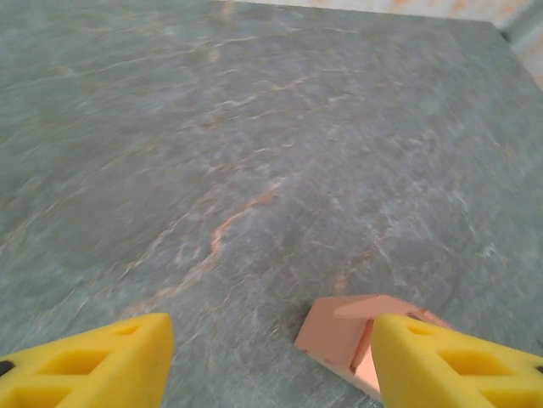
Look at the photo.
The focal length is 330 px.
camera proximity the spot at pixel <103, 313> vs the spot at pixel <294, 239>: The spot at pixel <103, 313>
depth of the spot at pixel <123, 249>: 24 cm
distance from camera to the spot at pixel <472, 99>: 49 cm
the spot at pixel <49, 306> depth value: 21 cm
the spot at pixel <181, 205> distance from viewpoint: 27 cm
the spot at pixel <204, 157> range from camera: 29 cm
3D distance between the spot at pixel <204, 157> and the spot at pixel <103, 313>: 15 cm
d(the spot at pixel <472, 99>, the spot at pixel <123, 249>): 52 cm
